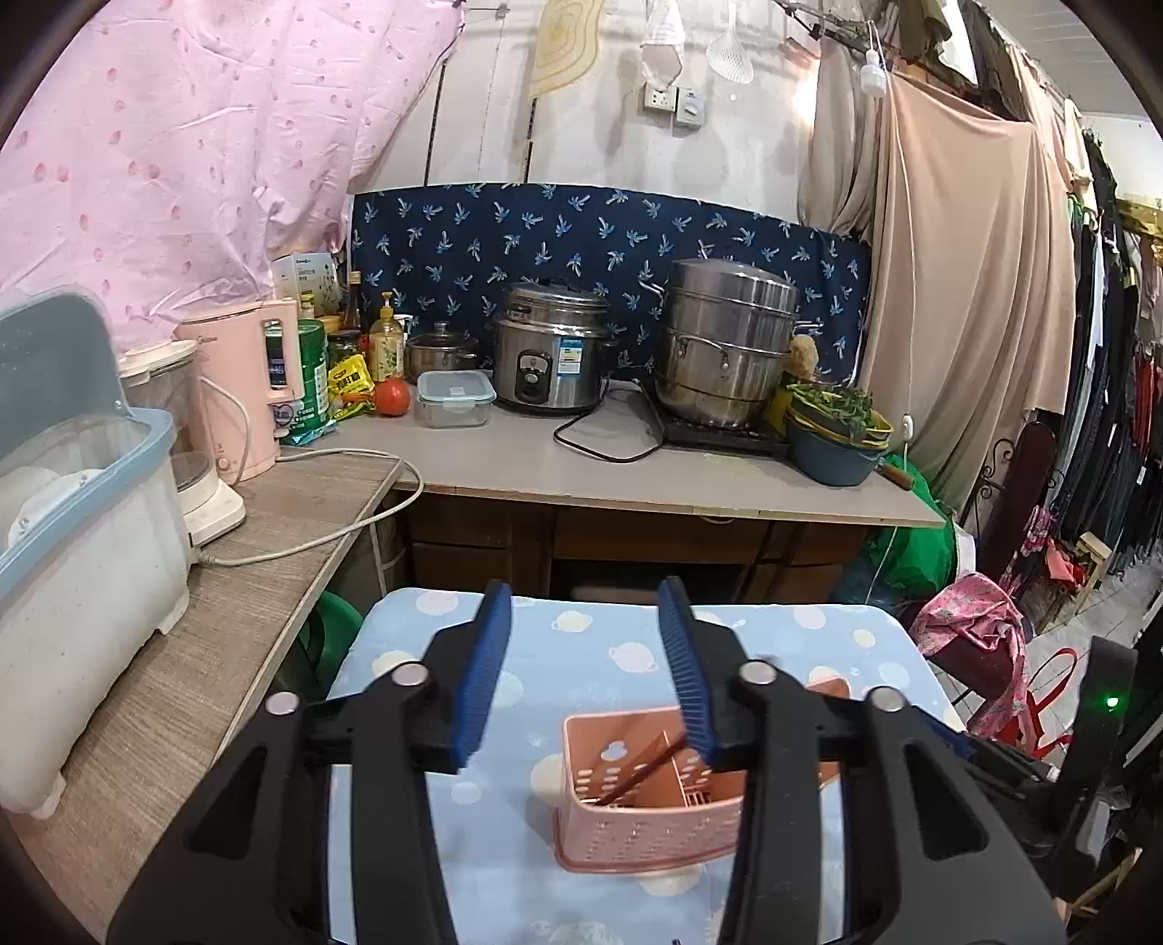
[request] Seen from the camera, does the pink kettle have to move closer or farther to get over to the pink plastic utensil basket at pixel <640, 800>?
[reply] Closer
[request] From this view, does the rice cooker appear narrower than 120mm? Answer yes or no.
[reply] No
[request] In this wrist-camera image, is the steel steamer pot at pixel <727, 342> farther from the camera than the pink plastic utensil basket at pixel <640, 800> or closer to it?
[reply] Farther
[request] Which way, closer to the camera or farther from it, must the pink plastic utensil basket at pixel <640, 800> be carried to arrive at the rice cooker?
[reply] Farther
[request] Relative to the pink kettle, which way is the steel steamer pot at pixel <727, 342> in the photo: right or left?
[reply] Right
